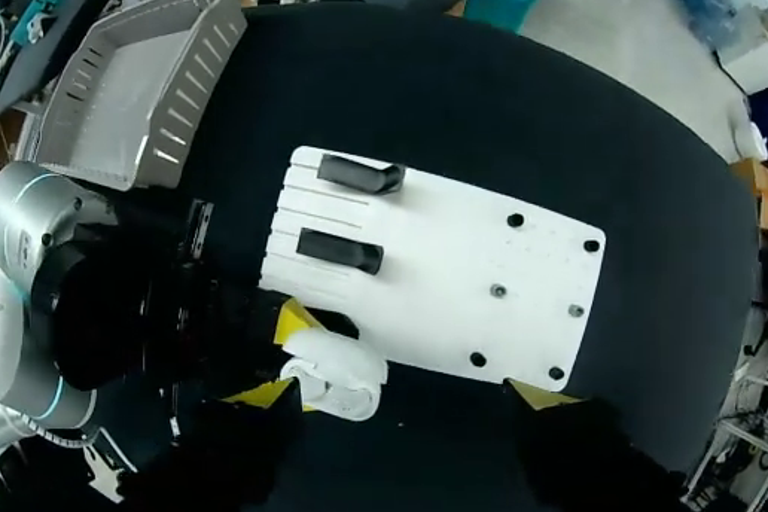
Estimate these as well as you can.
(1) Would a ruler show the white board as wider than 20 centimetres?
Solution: No.
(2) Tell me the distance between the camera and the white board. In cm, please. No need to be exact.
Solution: Approximately 26 centimetres.
